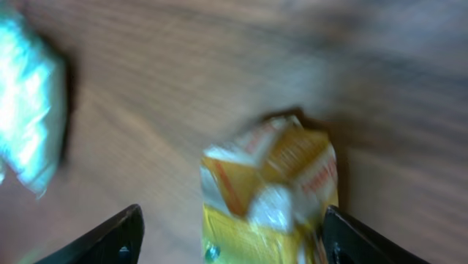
What movement along the gripper's own three axes takes its tips to the wrapper seen at <268, 171> in cm? Answer in JSON. Use signs: + is right and down and forward.

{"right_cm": 1.4, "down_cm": -1.9, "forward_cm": 0.5}

